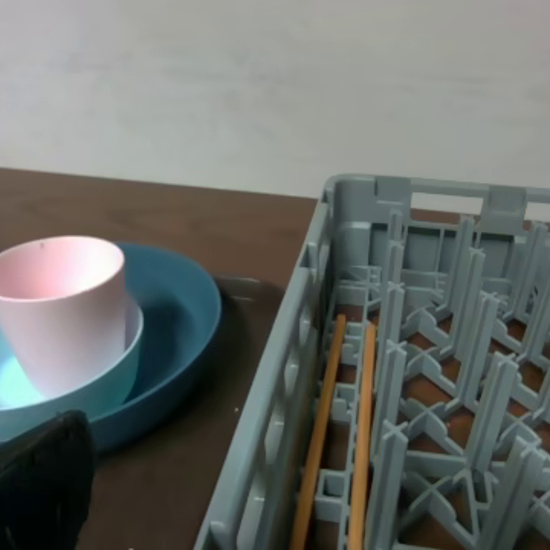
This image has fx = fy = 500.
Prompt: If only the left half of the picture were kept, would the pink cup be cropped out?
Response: No

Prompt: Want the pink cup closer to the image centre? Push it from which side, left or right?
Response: Left

